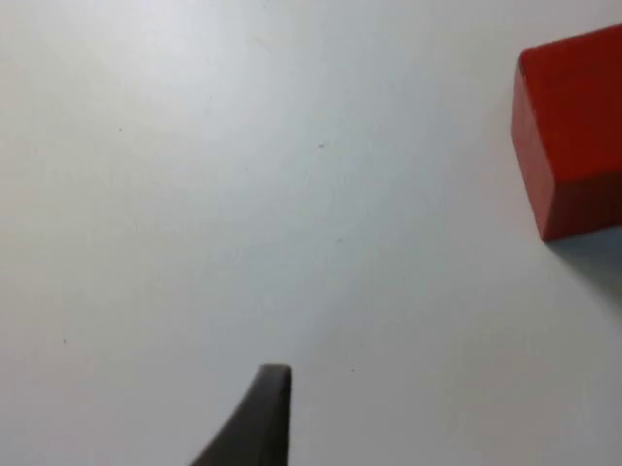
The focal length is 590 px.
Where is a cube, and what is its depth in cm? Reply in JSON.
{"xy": [573, 136], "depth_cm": 17.8}
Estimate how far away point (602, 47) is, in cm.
18.6
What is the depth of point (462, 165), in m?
0.242
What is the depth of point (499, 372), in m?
0.211
